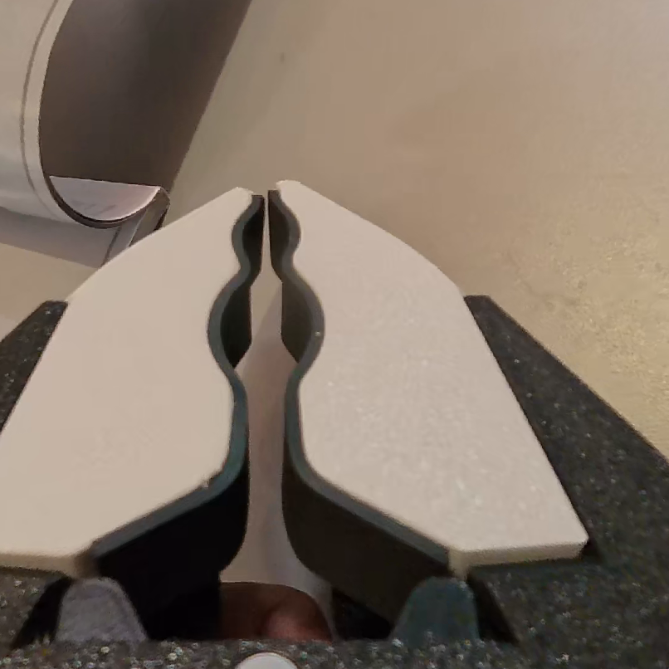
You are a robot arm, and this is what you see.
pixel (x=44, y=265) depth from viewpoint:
19.0 centimeters
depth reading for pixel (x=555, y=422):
8.1 centimeters
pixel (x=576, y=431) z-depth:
8.1 centimeters
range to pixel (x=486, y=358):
8.9 centimeters
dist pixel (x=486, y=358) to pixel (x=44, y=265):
14.8 centimeters
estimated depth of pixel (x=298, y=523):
7.9 centimeters
